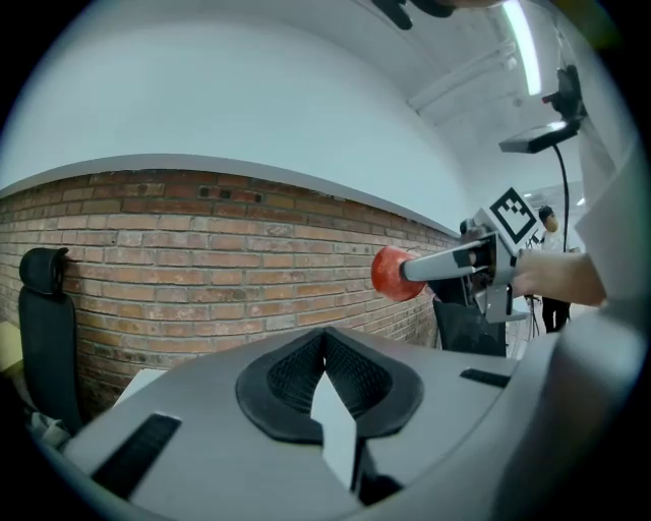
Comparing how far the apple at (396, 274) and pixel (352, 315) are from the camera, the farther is pixel (352, 315).
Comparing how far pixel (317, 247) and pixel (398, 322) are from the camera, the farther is pixel (398, 322).
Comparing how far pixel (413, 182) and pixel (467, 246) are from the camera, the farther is pixel (413, 182).
